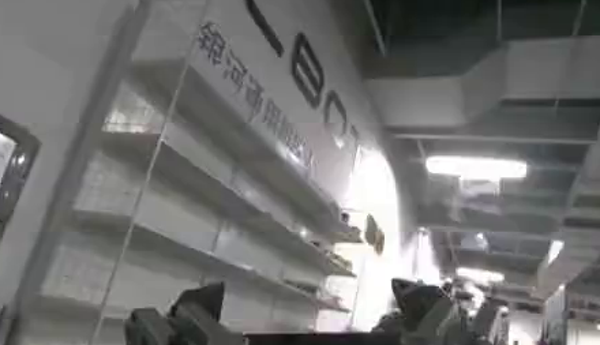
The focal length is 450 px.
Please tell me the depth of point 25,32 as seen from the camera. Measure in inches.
51.8
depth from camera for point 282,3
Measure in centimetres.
254.0
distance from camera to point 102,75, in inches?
61.4
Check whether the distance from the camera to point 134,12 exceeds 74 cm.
yes
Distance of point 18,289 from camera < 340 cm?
yes
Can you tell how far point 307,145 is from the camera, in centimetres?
295.5
